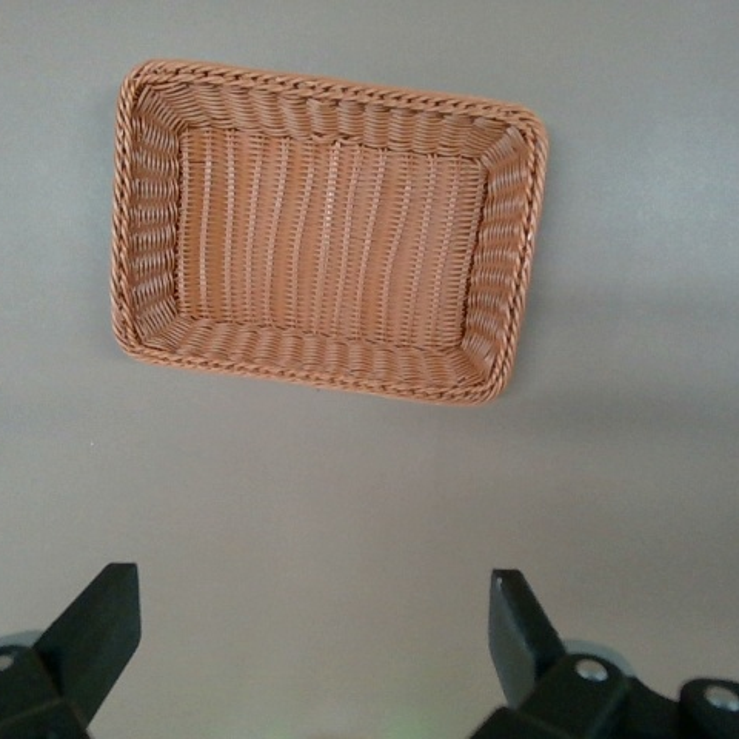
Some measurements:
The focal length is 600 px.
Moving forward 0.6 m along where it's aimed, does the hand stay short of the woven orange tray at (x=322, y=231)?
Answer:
No
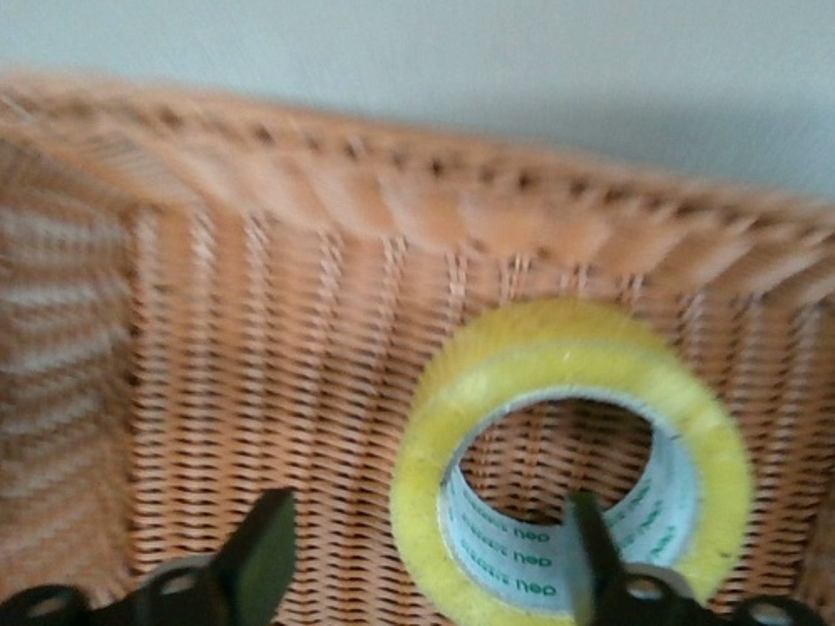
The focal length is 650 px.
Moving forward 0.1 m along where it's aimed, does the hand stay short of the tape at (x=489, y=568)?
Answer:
No
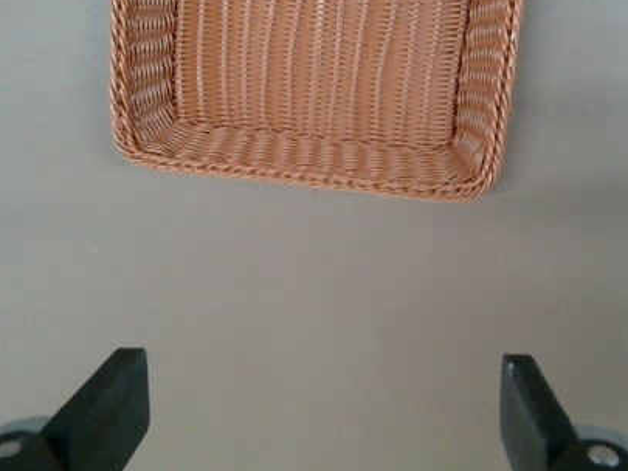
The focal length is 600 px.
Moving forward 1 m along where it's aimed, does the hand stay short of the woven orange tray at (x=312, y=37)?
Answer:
No
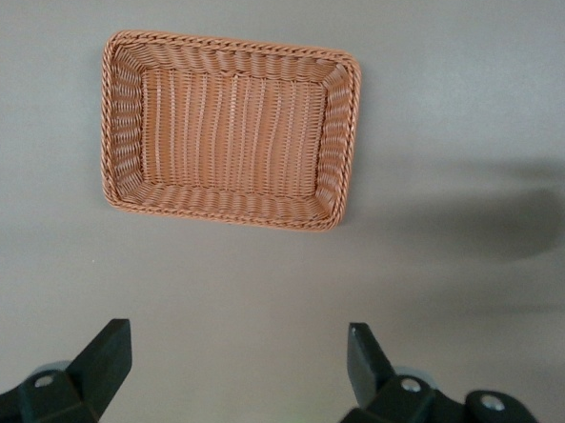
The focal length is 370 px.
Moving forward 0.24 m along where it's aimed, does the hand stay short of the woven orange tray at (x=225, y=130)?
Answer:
Yes
